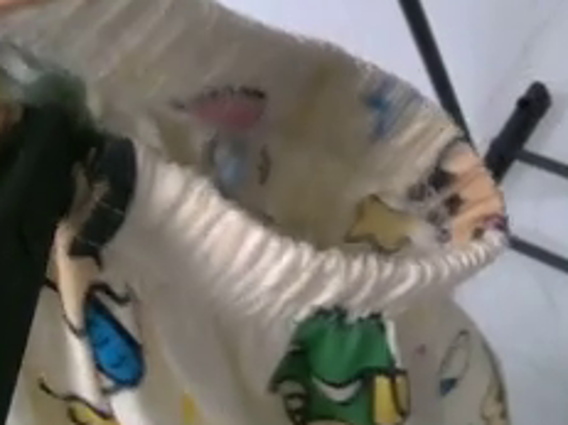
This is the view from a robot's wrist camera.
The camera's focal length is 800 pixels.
> whats closer to the camera the spot at (522, 391) or the spot at (552, 143)
spot at (522, 391)
> whats closer to the camera the spot at (542, 38) or the spot at (532, 377)
spot at (532, 377)
> Compute the depth of the spot at (520, 170) in camera coordinates. In m, please. Round it. Number only.
1.2
> I need the actual distance from the spot at (532, 377) to the spot at (520, 170), not the on-screen one. In m, please. Round it. Number only.
0.3
> If you stretched a string from the spot at (542, 38) straight to the spot at (522, 391), how long would it be? In m, please. Round it. Number only.
0.6
